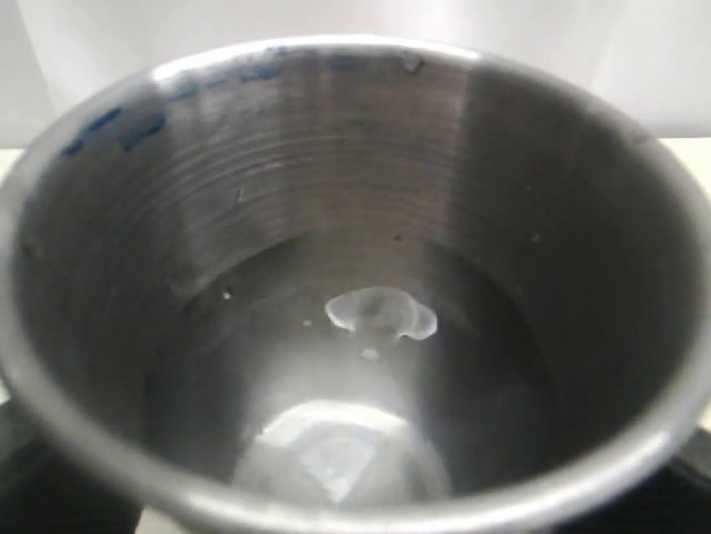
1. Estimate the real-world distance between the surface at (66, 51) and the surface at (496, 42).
19.7 cm
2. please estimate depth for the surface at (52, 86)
Somewhere near 25.6 cm.
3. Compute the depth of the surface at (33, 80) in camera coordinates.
Roughly 25.3 cm.
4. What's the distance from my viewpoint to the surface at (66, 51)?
Depth: 24.4 cm.
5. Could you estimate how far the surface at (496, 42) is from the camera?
I'd say 26.6 cm.
